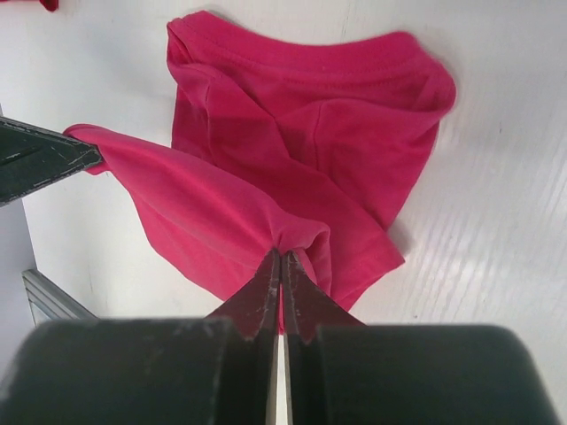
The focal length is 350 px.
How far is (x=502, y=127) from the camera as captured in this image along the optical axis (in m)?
0.186

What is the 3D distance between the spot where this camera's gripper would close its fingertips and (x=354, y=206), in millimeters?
103

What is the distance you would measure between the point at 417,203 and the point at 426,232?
0.067ft

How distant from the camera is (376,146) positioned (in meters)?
0.219

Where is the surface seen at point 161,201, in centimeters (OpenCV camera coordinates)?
(-7.1, -0.9, 20.1)

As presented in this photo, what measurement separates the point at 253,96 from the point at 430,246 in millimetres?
165

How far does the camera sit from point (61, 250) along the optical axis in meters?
0.581

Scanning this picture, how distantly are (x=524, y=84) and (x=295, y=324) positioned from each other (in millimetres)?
182

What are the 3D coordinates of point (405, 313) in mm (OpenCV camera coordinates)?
(88, 71, 252)

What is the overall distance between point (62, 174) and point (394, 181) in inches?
8.71

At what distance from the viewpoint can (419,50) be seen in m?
0.195

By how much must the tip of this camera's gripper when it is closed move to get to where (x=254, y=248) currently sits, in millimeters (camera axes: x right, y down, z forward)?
(-12, -3, 12)

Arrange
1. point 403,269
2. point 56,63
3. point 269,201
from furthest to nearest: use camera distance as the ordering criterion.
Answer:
point 56,63 → point 403,269 → point 269,201

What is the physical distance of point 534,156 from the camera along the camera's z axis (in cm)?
18.2

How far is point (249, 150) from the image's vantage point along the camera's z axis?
26.8 centimetres

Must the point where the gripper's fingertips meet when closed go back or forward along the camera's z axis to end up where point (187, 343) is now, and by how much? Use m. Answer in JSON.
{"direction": "back", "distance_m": 0.117}

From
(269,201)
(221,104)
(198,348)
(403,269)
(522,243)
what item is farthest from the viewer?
(221,104)

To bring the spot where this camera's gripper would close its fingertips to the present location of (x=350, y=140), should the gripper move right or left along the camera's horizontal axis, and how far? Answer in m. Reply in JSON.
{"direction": "right", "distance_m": 0.045}

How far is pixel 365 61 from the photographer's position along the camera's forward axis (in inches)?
8.35

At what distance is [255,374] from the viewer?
51 millimetres

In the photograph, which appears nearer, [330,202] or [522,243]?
[522,243]

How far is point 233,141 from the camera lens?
0.274 meters

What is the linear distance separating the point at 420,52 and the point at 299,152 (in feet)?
0.324

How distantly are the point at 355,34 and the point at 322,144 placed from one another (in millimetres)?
71

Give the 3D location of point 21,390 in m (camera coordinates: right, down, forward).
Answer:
(-0.023, 0.015, 0.030)

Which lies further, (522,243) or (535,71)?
(522,243)

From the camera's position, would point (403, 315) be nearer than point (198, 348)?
No
